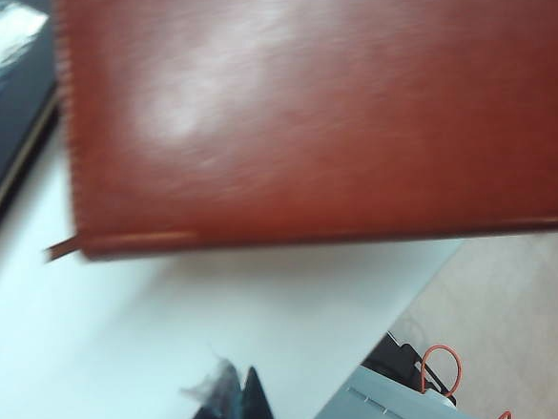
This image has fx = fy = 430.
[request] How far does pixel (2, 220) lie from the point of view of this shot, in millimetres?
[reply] 209 millimetres from the camera.
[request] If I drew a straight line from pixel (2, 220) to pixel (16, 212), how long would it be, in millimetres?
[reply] About 7 millimetres, straight-line.
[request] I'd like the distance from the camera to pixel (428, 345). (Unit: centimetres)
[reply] About 114.6 centimetres from the camera.
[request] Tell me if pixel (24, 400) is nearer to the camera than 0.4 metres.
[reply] yes
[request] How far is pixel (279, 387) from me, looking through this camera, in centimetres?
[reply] Roughly 25.7 centimetres from the viewpoint.
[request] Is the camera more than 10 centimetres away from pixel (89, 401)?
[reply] yes
